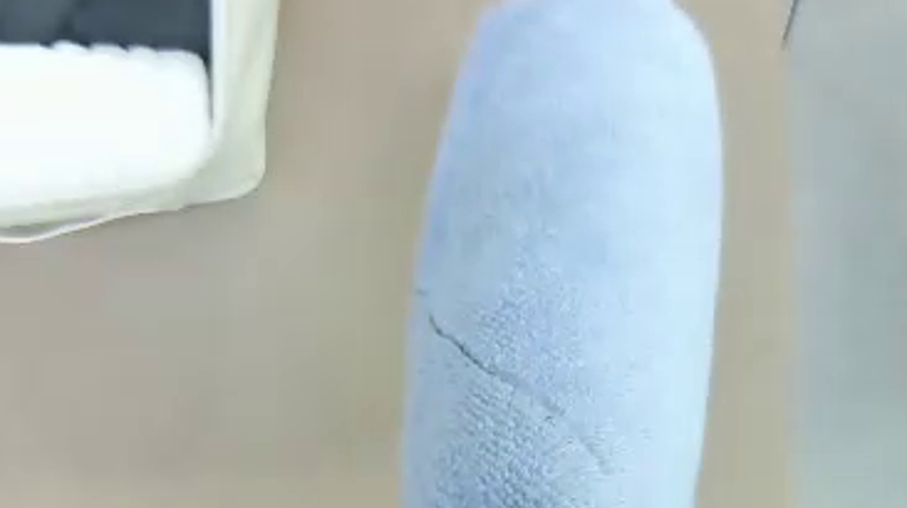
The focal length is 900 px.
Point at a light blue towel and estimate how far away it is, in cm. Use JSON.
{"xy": [568, 263], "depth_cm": 15.8}
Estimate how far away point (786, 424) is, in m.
0.58
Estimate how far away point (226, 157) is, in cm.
38.3
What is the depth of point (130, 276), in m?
0.46
